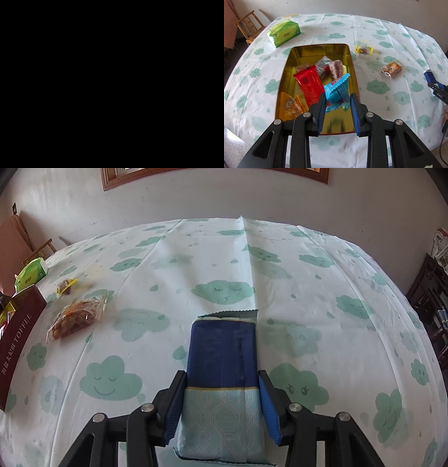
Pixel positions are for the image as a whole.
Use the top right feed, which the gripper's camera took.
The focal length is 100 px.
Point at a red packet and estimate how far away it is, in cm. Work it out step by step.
Position in the image: (308, 83)
Edges: (301, 90), (321, 81)
Apparent size = √((321 − 301)² + (90 − 81)²) = 22 px
True size ≈ 5.2 cm
Depth = focal length × true size ÷ apparent size = 100 × 5.2 ÷ 22 = 23.6 cm
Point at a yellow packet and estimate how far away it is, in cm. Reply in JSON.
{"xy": [364, 49], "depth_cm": 32.0}
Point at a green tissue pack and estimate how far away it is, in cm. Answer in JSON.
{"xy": [284, 32], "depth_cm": 34.2}
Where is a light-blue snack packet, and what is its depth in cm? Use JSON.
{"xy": [337, 88], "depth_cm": 11.1}
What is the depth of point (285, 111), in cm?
18.0
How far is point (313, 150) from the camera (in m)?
0.158
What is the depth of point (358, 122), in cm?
6.8
